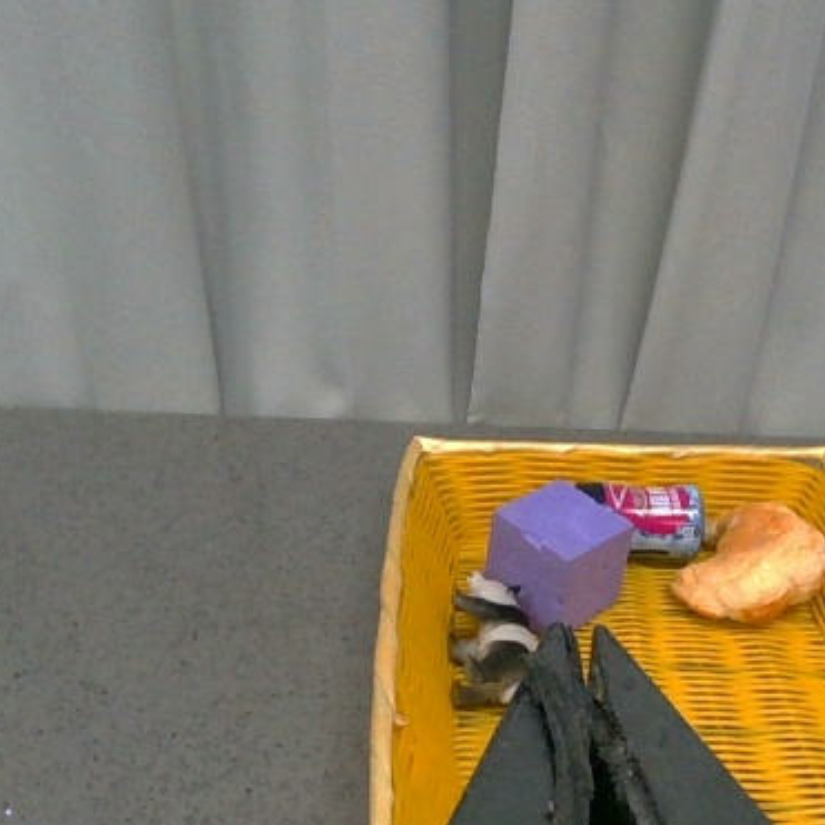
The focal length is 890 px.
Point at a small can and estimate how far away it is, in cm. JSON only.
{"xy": [666, 512], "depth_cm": 53.6}
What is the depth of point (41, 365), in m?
0.680
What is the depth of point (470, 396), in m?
0.706
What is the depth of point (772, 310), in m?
0.681
